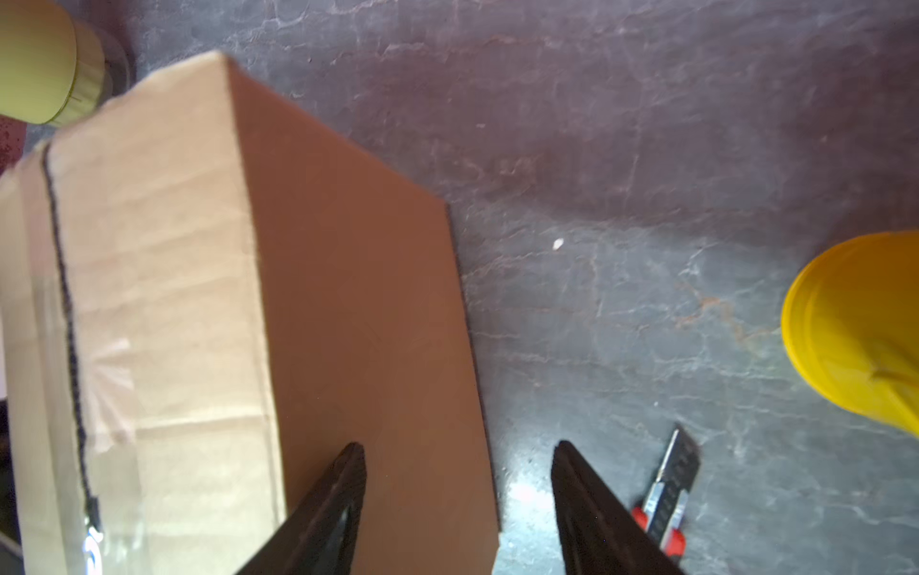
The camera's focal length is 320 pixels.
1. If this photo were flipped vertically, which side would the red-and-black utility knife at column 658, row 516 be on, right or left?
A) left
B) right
B
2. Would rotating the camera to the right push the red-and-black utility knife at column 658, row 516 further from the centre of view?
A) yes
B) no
B
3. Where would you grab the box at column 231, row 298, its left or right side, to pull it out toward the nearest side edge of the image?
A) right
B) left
B
